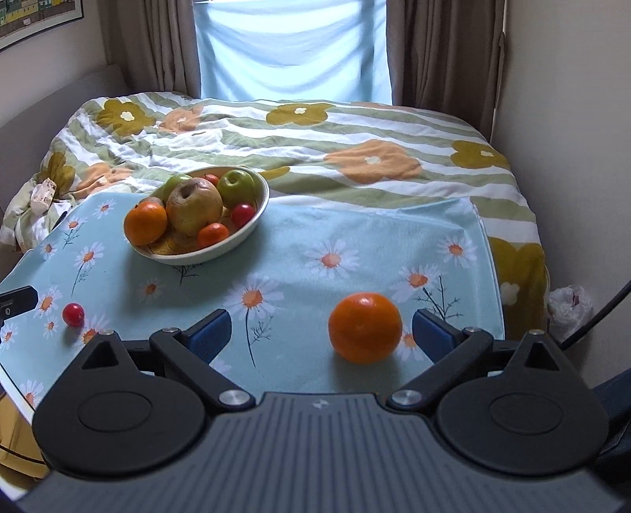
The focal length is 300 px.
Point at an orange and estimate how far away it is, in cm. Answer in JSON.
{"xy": [364, 323], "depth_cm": 21.3}
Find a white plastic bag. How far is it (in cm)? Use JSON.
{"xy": [566, 323], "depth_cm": 49.5}
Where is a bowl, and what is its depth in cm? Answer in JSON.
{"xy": [261, 189], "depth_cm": 37.2}
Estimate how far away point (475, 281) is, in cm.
28.6
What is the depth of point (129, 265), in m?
0.33
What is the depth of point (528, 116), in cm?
81.5
